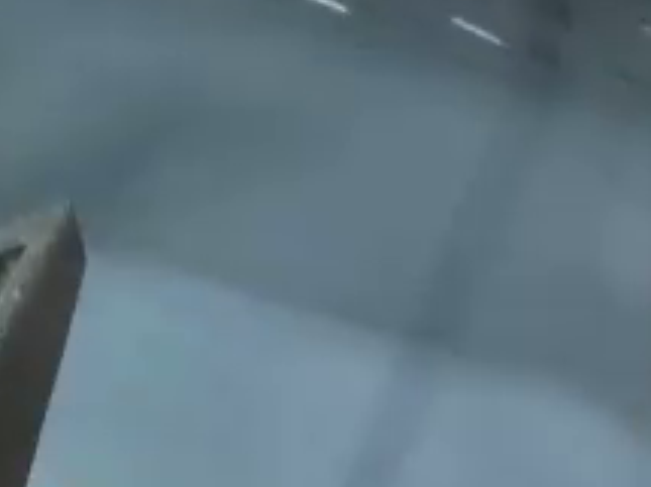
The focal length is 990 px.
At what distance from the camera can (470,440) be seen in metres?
0.313

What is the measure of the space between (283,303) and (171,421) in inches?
2.46

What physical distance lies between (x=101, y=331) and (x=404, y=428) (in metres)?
0.112

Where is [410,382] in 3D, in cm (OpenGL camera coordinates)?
(2.8, -4.7, -33.2)

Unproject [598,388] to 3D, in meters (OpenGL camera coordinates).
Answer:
(0.091, -0.049, -0.328)

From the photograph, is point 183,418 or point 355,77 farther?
point 355,77

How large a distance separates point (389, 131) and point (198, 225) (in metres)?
0.099

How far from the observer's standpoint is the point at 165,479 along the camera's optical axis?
305 mm

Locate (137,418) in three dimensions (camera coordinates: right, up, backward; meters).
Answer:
(-0.059, -0.056, -0.322)

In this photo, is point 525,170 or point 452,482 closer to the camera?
point 452,482

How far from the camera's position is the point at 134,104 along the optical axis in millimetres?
456

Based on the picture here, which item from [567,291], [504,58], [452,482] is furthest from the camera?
[504,58]

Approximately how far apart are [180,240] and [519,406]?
0.476ft

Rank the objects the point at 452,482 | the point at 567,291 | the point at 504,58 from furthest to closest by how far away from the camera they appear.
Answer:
the point at 504,58, the point at 567,291, the point at 452,482

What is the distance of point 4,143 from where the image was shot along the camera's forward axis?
43.6 centimetres

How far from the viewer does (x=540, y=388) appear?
328 millimetres

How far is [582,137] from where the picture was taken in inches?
16.93

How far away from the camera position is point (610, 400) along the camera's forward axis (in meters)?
0.323

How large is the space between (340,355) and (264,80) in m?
0.172

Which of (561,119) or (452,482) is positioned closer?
(452,482)

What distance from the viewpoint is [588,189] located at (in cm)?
40.6

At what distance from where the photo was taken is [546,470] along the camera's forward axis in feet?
0.997

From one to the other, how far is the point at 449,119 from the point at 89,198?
0.157 meters
